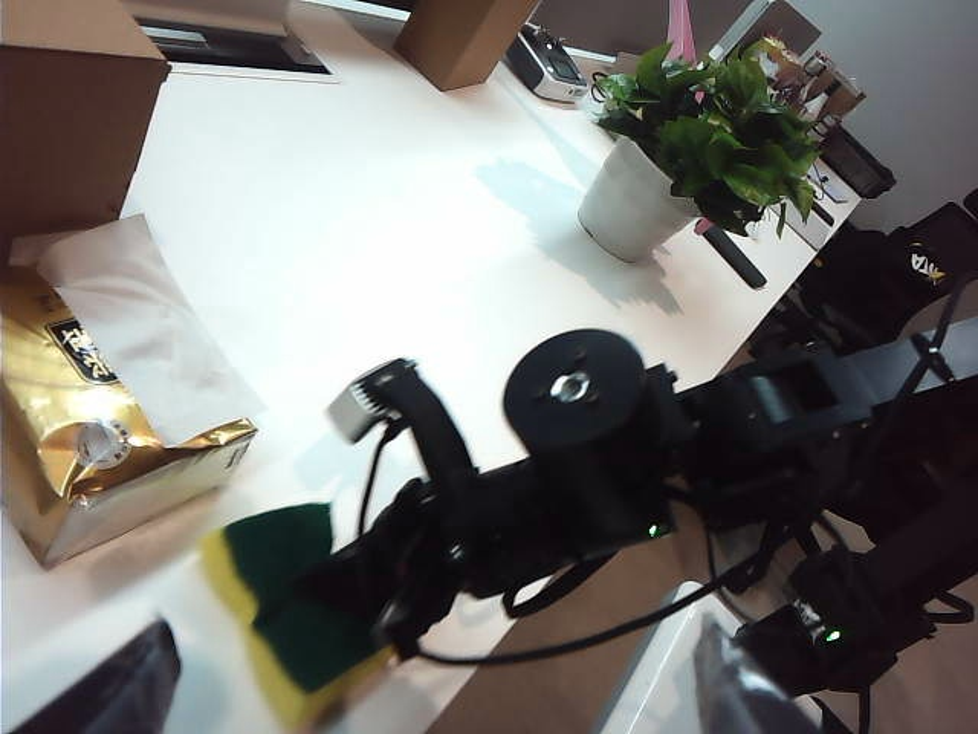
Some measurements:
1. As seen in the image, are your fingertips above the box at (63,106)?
No.
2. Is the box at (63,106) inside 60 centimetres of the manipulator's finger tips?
yes
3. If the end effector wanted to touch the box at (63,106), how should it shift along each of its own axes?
In the end effector's own frame, reaching the box at (63,106) takes a move of 7.3 inches left, 1.3 inches up and 10.0 inches forward.
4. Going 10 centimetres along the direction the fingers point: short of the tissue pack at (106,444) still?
yes
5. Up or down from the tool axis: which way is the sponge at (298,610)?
In the gripper's own frame, the vertical direction toward the sponge at (298,610) is down.
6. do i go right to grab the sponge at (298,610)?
no
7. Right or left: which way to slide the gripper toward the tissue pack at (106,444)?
Left.
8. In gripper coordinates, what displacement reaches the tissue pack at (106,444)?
Shift 6.6 inches left, 3.9 inches down and 7.4 inches forward.
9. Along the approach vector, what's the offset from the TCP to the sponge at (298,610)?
That'd be 7.4 inches.
